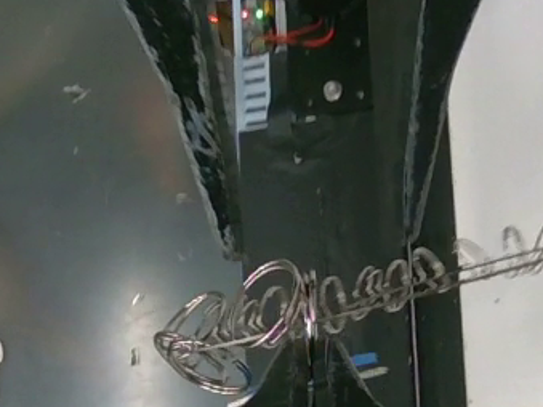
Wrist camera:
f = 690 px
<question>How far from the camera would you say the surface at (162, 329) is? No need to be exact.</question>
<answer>55cm</answer>
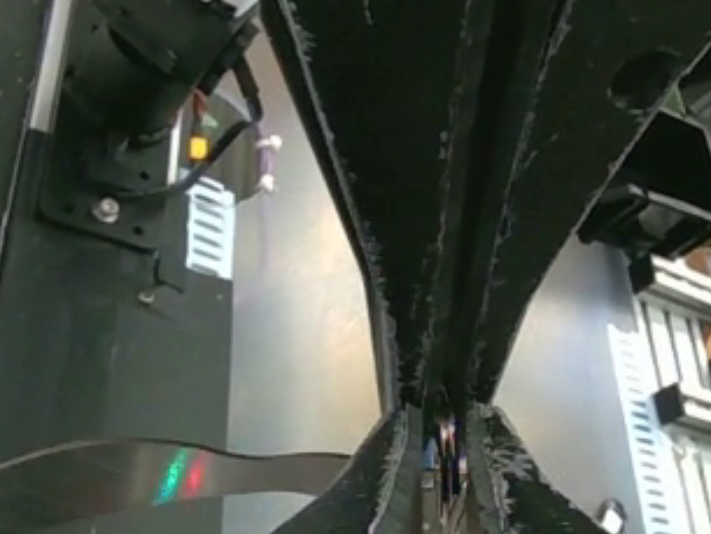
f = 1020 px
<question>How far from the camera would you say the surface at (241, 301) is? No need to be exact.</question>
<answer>61cm</answer>
